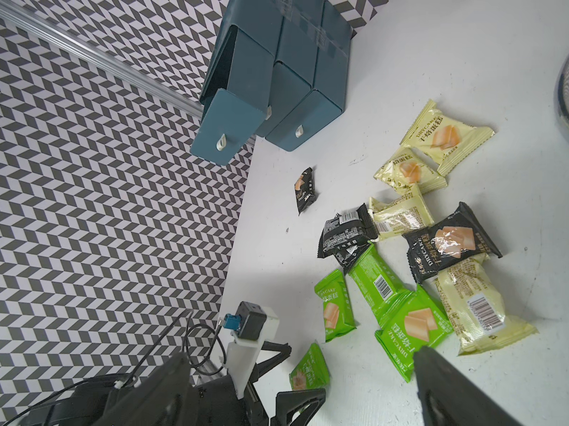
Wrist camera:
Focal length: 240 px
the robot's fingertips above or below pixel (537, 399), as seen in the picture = Above.
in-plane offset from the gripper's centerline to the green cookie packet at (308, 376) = 3 centimetres right; 25 centimetres down.
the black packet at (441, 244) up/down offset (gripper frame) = 3 centimetres down.
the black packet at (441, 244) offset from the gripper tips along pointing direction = 13 centimetres.
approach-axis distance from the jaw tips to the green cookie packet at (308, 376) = 15 centimetres.
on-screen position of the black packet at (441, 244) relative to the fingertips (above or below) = Above.
